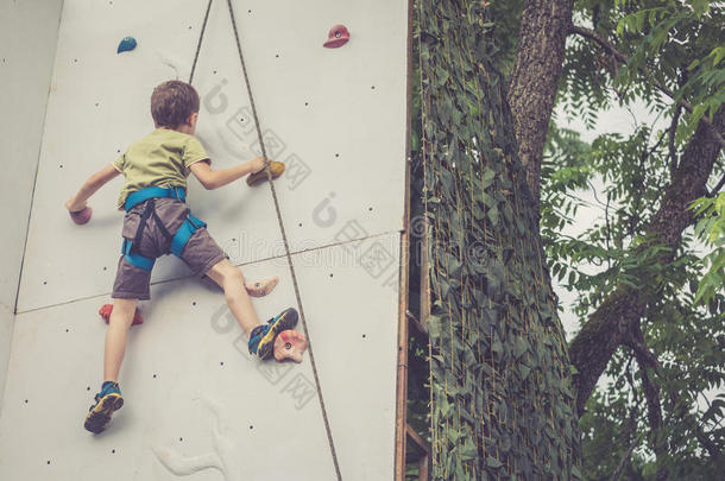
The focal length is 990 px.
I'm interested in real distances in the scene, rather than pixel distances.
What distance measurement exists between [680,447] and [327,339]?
438 cm

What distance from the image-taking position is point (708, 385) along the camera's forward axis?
8.29 metres

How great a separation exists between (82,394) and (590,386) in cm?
361

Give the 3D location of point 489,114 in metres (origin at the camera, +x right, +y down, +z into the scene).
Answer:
(0.75, -0.75, 5.86)

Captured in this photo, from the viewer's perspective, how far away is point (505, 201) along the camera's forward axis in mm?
5719

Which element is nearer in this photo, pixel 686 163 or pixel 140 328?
pixel 140 328

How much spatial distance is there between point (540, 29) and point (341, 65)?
2586 mm

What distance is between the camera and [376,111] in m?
5.23

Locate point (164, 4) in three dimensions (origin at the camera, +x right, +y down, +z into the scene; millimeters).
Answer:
(-1263, -1510, 6305)

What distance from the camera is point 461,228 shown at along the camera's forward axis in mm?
5043

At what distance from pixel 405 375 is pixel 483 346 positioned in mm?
633

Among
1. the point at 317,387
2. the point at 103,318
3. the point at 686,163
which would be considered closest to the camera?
the point at 317,387

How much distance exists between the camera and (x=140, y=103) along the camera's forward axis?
239 inches

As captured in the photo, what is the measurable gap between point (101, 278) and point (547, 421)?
268 centimetres

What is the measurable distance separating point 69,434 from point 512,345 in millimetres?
2406

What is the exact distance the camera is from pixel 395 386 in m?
4.46

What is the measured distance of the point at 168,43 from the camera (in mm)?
6168

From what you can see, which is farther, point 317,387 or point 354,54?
point 354,54

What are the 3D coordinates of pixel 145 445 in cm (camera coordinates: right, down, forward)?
(-108, 103, 493)

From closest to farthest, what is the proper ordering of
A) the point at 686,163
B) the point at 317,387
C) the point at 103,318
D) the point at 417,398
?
1. the point at 317,387
2. the point at 103,318
3. the point at 417,398
4. the point at 686,163

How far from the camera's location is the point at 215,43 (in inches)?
235

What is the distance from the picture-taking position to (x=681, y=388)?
8117mm
